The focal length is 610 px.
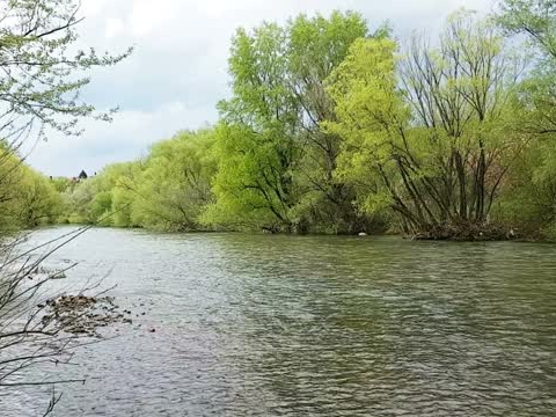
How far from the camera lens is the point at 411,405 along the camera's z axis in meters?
8.45

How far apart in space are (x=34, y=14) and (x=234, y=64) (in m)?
45.1

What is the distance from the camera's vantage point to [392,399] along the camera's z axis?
879 centimetres

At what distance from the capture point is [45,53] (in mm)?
12588

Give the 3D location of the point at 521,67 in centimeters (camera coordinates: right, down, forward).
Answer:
(1525, -881, 3867)

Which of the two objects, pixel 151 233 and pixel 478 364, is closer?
pixel 478 364

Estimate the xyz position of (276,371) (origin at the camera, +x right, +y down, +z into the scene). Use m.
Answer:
(-0.03, 2.76, 10.36)

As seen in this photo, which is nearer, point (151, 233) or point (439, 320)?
point (439, 320)

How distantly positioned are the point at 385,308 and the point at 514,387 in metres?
6.77

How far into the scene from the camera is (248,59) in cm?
5748

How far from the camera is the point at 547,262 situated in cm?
2602

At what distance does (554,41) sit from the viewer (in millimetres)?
31419

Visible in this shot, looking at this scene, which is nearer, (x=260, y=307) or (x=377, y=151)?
(x=260, y=307)

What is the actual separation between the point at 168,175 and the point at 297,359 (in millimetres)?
65884

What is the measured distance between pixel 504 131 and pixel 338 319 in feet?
82.2

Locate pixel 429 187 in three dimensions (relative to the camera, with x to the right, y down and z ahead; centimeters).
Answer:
(1071, -152, 4365)

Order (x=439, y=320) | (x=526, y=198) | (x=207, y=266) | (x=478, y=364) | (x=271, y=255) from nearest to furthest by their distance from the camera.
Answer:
(x=478, y=364)
(x=439, y=320)
(x=207, y=266)
(x=271, y=255)
(x=526, y=198)

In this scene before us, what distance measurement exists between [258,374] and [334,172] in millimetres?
37217

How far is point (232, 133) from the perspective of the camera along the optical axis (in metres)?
57.5

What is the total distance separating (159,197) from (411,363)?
62.3 m

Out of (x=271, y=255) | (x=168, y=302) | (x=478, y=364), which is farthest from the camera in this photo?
(x=271, y=255)

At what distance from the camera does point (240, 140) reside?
57.4m

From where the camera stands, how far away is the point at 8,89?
39.2 ft
